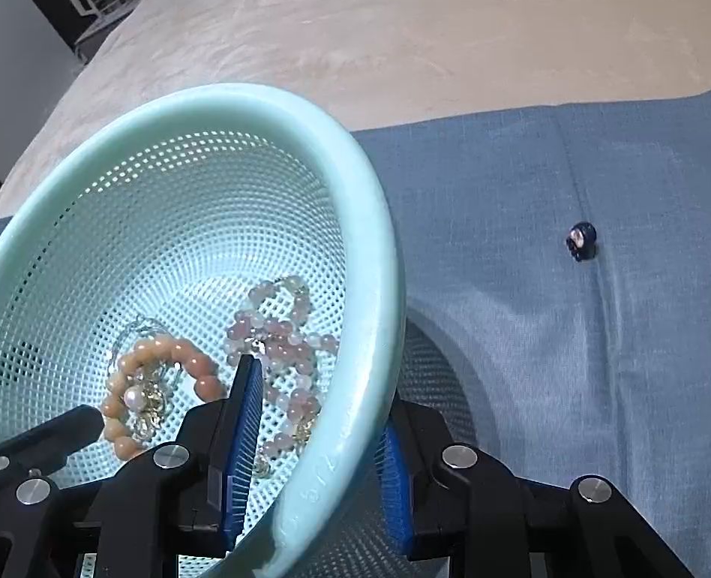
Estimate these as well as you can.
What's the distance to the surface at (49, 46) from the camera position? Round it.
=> around 1.63 m
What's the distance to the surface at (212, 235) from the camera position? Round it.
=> around 0.21 m
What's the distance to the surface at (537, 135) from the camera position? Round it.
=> around 0.29 m
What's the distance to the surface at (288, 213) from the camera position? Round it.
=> around 0.19 m
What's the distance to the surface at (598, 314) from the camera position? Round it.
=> around 0.22 m
